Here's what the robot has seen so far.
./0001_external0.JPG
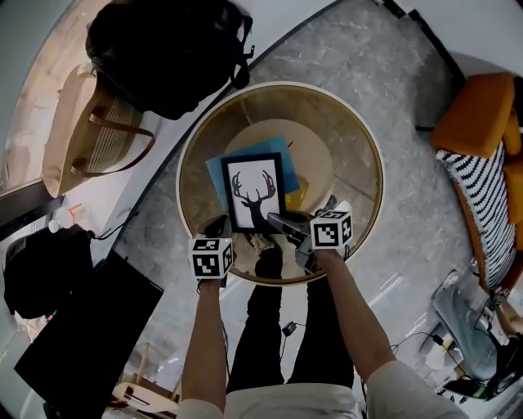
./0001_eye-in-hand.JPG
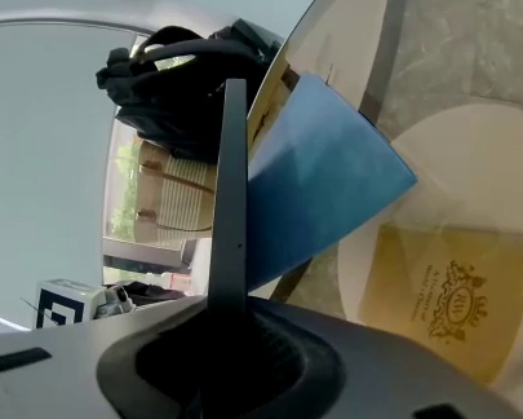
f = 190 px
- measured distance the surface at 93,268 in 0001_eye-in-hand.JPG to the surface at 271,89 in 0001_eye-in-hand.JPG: 98 cm.
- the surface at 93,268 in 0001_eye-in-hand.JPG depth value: 67 cm.
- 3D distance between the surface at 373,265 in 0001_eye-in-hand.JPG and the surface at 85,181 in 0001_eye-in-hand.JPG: 87 cm.
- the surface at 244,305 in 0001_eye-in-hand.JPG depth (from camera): 9 cm.
